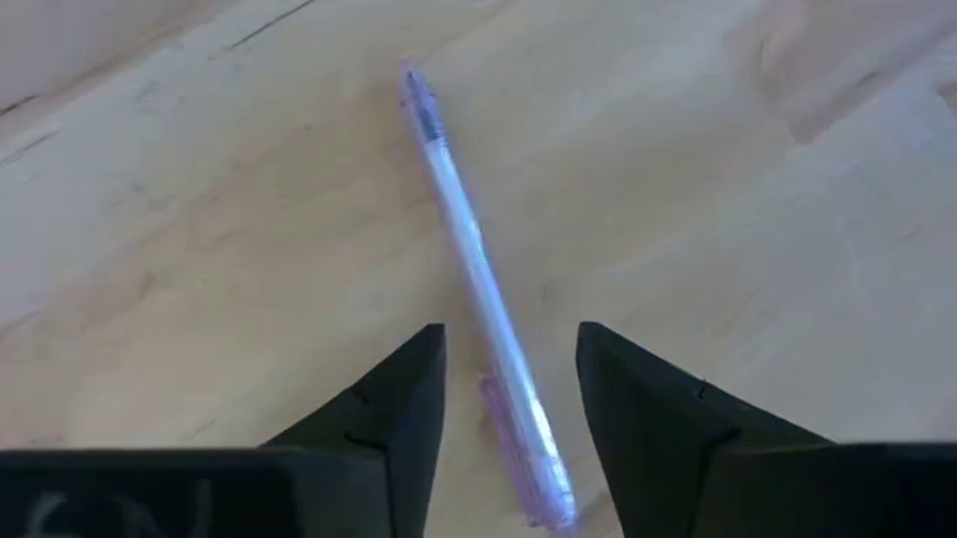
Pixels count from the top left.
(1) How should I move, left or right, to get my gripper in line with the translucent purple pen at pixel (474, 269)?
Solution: left
